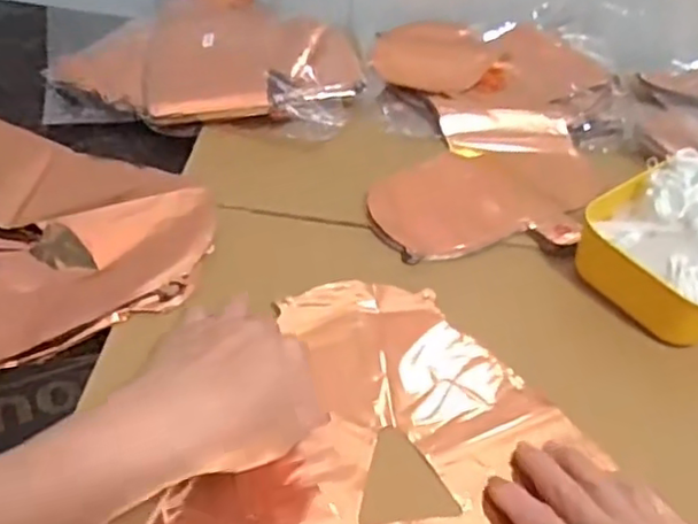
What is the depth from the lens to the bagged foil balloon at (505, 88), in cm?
79.0
